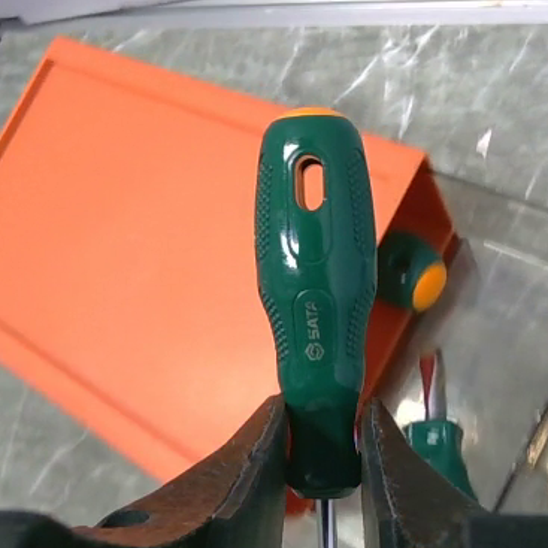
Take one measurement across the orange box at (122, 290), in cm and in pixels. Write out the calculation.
Real size ≈ 16.0 cm
Endpoints: (58, 405), (234, 92)
Size in the image = √((234 − 58)² + (405 − 92)²) = 359 px
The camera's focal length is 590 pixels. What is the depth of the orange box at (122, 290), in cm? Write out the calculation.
Distance from the camera = focal length × real size ÷ size in the image = 590 × 16.0 ÷ 359 = 26.3 cm
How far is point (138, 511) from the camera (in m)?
0.079
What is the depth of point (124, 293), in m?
0.264
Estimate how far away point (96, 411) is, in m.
0.252
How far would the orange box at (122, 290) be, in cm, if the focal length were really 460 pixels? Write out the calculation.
Distance from the camera = focal length × real size ÷ size in the image = 460 × 16.0 ÷ 359 = 20.5 cm
